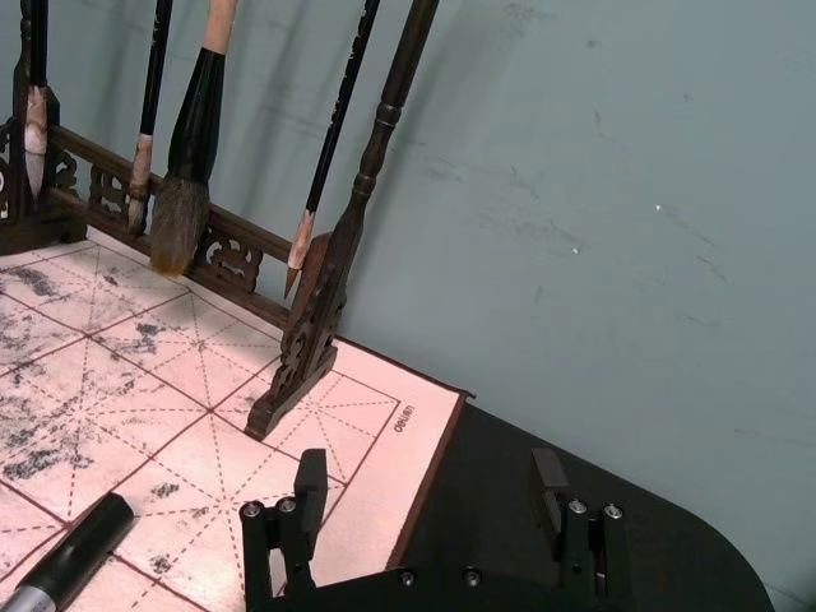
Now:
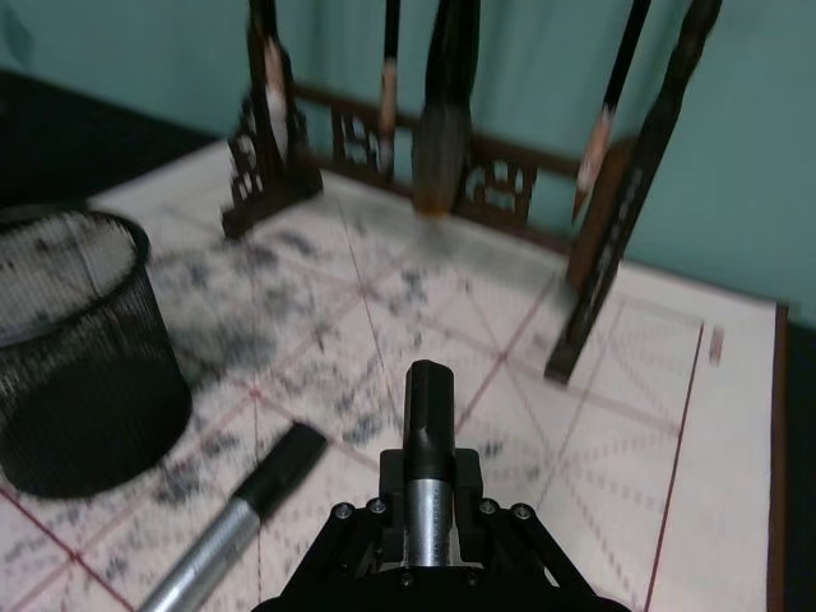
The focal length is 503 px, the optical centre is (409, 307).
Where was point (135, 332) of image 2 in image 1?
out of view
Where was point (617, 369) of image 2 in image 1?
[312, 430]
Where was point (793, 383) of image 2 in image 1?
[453, 454]
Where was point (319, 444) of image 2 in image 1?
out of view
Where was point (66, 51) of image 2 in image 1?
out of view
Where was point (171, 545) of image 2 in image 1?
out of view
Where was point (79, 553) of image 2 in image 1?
out of view
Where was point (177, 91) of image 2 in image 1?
out of view
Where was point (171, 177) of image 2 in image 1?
out of view
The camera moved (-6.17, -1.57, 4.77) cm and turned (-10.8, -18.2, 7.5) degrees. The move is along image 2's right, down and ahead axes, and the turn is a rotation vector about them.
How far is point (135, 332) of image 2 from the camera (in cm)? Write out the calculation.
Match in image 1: out of view, so can't triangulate
Estimated depth ≈ 20.1 cm
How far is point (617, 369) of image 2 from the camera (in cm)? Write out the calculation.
Match in image 1: (312, 430)
Lens distortion: small
With the camera's turn undone = (312, 430) rotated by (10.8, 18.2, -7.5) degrees = (484, 333)
Disparity in x = 484 − 617 = -133 px
Pixels from centre = 484 − 409 = 75 px
Depth = (focal length × move right − pixels from centre × move ahead) / disparity = (503 × (-6.17) − 75 × 4.77) / (-133) = (-3103.51 − 357.75) / (-133) = -3461.26 / (-133) = 26.0 cm
